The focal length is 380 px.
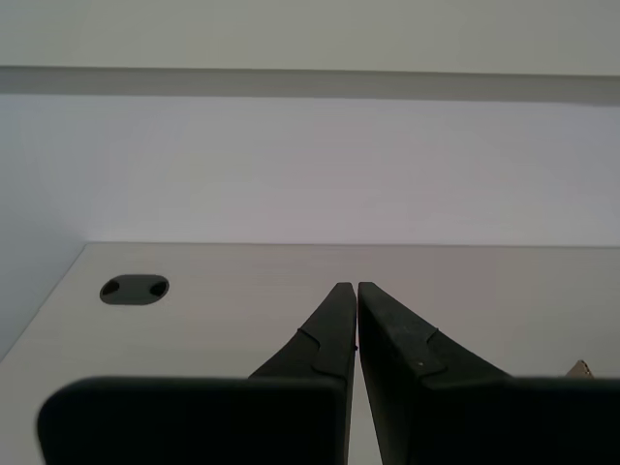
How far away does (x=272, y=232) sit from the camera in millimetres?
596

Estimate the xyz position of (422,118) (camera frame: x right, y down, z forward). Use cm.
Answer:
(13.5, -15.1, 48.6)

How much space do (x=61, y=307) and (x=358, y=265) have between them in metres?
0.430

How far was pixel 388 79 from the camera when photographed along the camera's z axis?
0.451 m

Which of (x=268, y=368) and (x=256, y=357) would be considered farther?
(x=256, y=357)

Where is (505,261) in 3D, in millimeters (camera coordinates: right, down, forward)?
(298, 39, 603)

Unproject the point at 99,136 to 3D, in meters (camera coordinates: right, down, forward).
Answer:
(-0.276, -0.127, 0.478)

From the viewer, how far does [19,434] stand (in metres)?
0.401

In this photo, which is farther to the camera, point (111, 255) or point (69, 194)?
point (111, 255)

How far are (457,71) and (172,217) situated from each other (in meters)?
0.427

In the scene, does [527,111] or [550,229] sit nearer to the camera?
[527,111]

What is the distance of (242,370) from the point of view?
1.492ft

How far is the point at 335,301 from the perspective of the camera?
0.091m

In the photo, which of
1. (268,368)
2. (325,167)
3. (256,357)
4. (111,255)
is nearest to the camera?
(268,368)

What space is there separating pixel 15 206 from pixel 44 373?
0.812 feet

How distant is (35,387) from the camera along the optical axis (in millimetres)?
439

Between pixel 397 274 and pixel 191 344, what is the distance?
0.308 m

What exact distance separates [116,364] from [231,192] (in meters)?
0.264

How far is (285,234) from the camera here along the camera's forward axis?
0.598m

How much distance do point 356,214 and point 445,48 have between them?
0.256 meters

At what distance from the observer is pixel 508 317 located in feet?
1.695

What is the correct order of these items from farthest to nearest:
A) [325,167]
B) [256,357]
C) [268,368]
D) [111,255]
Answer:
1. [111,255]
2. [325,167]
3. [256,357]
4. [268,368]

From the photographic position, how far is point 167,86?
1.452 ft
